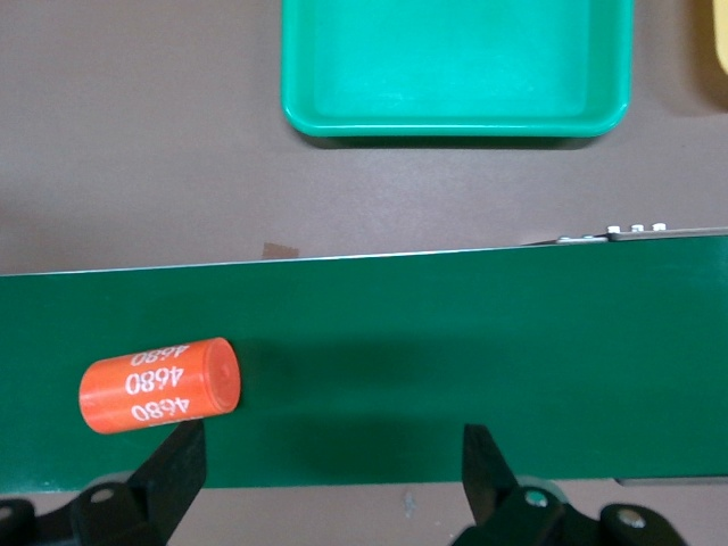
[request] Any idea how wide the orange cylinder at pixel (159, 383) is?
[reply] 1.7 inches
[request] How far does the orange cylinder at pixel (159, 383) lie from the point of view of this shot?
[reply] 9.7 inches
